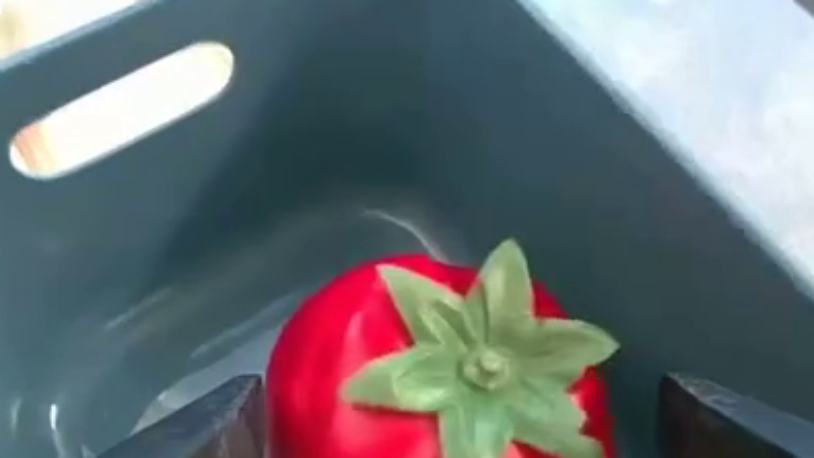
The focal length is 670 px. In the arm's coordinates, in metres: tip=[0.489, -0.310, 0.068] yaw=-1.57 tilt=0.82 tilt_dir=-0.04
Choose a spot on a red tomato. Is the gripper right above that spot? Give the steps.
Red tomato: pixel (439, 430)
Where the gripper would land: (473, 401)
Gap right in the image ≈ -0.006 m
Gap up in the image ≈ -0.004 m
Image right, in the arm's axes = (cos(yaw), sin(yaw)) = (cos(-1.57), sin(-1.57)) = (0.001, -1.000)
Image up, in the arm's axes = (-sin(yaw), cos(yaw)) = (1.000, 0.001)
Move = gap right × image right + gap up × image up = -0.006 × (0.001, -1.000) + (-0.004) × (1.000, 0.001) = (-0.004, 0.006) m
Goal = tip + move = (0.489, -0.310) + (-0.004, 0.006) = (0.485, -0.304) m
Length of the move = √((-0.004)² + 0.006²) = 0.007 m
Lined up (within 0.02 m)? 0.007 < 0.02, so yes
